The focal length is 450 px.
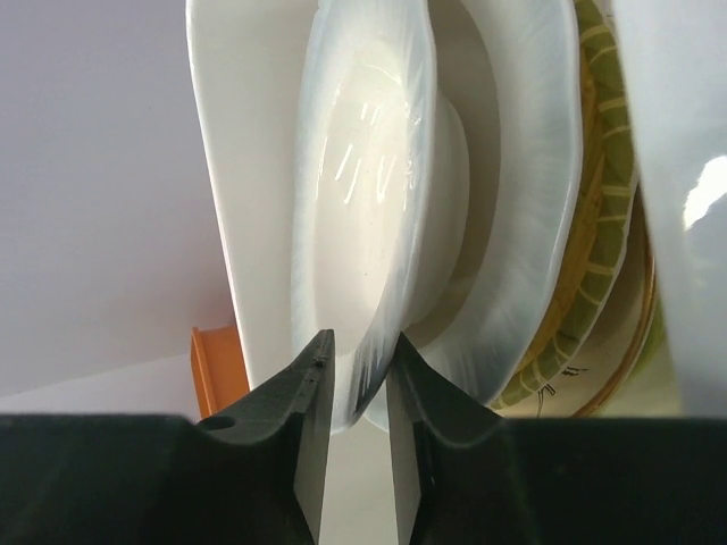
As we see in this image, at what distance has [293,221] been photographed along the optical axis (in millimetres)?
278

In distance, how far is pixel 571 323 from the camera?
0.128 meters

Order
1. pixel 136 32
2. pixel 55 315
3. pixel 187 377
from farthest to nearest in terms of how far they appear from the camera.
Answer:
1. pixel 187 377
2. pixel 55 315
3. pixel 136 32

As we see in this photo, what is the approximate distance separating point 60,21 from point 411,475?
0.368 m

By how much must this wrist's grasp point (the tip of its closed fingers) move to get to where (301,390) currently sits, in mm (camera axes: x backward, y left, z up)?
(58, 11, -4)

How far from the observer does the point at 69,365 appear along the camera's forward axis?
882mm

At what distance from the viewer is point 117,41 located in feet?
1.054

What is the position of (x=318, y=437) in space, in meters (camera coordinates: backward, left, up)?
(-0.102, 0.010, -0.037)

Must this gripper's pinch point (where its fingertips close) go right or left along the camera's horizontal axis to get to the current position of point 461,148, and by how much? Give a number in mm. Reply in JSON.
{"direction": "right", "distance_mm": 31}

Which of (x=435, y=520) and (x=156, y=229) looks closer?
(x=435, y=520)

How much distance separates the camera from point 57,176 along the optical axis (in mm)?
419

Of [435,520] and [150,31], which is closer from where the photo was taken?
[435,520]

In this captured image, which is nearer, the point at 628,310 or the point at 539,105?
the point at 539,105

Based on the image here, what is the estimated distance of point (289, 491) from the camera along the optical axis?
2.55 inches

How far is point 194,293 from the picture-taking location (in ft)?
2.553

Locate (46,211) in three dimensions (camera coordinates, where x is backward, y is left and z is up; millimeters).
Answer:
(-458, 330, 68)

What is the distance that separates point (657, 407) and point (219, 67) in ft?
0.898

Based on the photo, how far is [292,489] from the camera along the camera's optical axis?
68mm

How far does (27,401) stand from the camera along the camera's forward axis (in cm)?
92.6

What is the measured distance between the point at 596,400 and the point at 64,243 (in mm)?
572

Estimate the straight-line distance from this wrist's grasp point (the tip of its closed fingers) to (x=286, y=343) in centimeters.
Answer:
14.4

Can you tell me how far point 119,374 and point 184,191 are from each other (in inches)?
26.93

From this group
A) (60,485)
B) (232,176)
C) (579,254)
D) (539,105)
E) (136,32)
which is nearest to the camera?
(60,485)

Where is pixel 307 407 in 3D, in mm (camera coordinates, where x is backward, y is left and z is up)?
(-83, 11, -24)

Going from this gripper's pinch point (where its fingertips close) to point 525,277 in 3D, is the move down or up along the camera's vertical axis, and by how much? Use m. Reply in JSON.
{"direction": "up", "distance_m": 0.019}

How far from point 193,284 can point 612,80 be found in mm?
724

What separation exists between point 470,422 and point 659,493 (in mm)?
42
